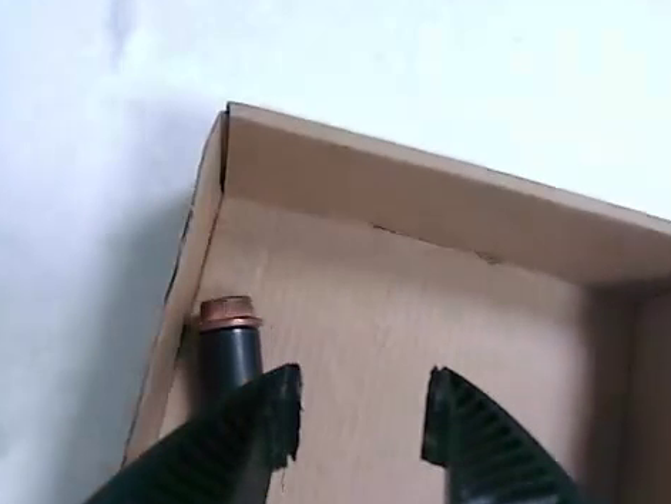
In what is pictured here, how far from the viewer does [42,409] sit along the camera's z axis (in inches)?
6.92

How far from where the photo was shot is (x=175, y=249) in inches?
7.50

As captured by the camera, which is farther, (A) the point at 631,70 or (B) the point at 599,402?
(A) the point at 631,70

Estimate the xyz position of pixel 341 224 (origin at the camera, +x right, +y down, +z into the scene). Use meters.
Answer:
(0.002, -0.009, 0.200)

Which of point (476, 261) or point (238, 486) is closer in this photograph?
point (238, 486)

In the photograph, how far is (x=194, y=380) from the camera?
0.180 meters

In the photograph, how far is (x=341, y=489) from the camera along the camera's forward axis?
184 mm

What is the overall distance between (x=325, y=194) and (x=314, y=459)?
77 mm

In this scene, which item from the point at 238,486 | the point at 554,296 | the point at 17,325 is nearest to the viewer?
the point at 238,486

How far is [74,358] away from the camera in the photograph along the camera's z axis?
0.180 metres

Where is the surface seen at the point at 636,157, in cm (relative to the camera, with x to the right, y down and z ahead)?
(10.7, -3.4, 23.0)

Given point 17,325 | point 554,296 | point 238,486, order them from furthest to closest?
point 554,296 > point 17,325 > point 238,486

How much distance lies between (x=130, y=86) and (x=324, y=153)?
0.073 metres

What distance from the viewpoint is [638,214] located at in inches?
6.65

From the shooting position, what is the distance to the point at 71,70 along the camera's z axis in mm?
196

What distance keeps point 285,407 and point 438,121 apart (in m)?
0.129

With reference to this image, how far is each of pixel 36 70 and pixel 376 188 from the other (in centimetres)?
10.7

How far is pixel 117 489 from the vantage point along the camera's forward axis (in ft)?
0.296

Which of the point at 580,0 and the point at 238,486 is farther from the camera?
the point at 580,0

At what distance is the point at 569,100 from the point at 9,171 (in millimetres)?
183

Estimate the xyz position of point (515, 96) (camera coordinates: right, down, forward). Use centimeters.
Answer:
(6.2, -5.4, 22.5)

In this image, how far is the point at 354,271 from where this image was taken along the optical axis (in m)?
0.198

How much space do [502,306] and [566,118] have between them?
73mm
